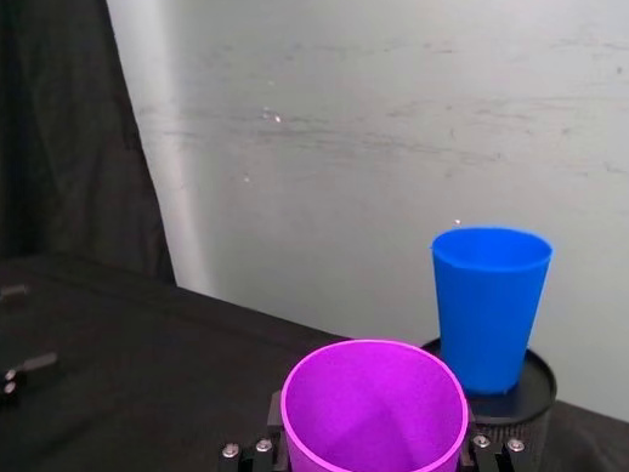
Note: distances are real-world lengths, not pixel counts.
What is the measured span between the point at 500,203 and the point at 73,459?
1.869ft

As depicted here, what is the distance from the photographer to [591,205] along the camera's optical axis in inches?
23.14

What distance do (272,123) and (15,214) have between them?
0.440 m

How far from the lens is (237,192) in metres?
0.927

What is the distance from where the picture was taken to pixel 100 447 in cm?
37.6

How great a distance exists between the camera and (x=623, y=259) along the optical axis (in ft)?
1.925

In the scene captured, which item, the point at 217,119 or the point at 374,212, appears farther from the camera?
the point at 217,119

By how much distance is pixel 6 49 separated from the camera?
2.435 feet

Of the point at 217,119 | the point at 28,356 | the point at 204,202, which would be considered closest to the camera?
the point at 28,356

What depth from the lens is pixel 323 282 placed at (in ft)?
2.893

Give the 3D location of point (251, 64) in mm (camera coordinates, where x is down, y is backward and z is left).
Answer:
(-287, -812, 104)

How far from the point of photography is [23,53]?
764 millimetres

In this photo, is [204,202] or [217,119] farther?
[204,202]

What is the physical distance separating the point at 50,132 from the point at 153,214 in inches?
8.71

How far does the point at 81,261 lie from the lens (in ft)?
2.450

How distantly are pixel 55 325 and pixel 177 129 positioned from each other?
511mm

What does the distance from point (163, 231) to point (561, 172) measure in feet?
2.337

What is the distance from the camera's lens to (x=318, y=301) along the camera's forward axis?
904 mm

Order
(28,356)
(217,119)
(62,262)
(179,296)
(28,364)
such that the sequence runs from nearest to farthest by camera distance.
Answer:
(28,364) → (28,356) → (179,296) → (62,262) → (217,119)

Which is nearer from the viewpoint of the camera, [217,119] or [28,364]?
[28,364]

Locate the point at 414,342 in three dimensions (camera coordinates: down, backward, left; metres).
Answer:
(0.184, -0.810, -0.172)

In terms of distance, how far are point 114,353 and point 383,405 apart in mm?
424

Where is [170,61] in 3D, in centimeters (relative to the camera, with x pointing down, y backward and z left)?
(-32.7, -91.1, 26.8)
